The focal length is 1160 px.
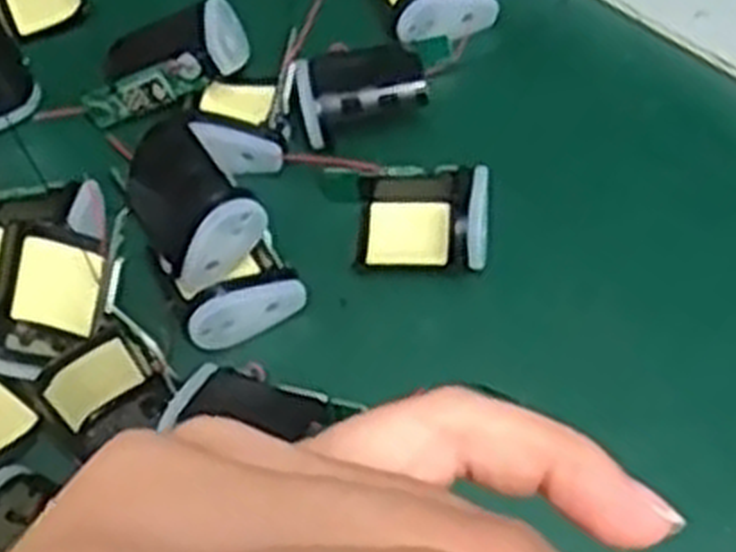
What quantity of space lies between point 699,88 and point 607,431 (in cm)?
12.7

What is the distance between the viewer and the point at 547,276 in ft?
1.180

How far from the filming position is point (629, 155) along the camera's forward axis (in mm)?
379

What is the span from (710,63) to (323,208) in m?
0.139

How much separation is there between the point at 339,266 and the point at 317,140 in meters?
0.044

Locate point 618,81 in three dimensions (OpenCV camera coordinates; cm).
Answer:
(8.4, -6.5, 39.1)

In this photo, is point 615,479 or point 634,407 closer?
point 615,479

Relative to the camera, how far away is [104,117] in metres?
0.405

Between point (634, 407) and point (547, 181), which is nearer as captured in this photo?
point (634, 407)

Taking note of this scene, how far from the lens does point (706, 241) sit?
1.181 feet

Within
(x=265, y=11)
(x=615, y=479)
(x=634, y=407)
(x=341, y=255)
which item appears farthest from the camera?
(x=265, y=11)

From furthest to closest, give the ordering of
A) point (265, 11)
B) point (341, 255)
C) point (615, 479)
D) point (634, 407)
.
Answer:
point (265, 11) → point (341, 255) → point (634, 407) → point (615, 479)

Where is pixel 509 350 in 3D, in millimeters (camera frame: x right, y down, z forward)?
(42, 22, 346)

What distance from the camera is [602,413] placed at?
1.099ft

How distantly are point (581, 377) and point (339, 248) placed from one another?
8.7cm

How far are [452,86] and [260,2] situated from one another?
0.073 metres

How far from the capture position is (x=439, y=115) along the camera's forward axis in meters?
0.399

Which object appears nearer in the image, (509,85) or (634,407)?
(634,407)

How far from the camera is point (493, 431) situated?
16.4 centimetres

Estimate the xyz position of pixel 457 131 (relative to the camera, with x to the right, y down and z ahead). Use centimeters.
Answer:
(3.0, -4.8, 39.5)

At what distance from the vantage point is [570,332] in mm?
350

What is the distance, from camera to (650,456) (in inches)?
12.86

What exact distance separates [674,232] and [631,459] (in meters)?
0.080
